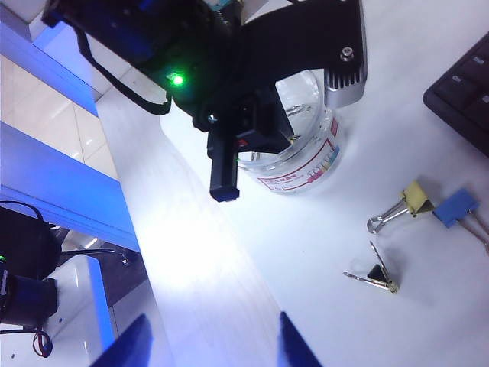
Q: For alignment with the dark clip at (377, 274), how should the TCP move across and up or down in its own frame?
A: 9.3 cm right; 9.3 cm down
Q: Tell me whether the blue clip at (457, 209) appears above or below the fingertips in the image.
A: Above
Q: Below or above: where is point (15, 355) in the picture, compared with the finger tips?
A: Below
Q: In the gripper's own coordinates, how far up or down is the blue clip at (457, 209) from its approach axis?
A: 6.0 cm down
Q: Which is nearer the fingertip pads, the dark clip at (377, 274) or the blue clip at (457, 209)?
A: The dark clip
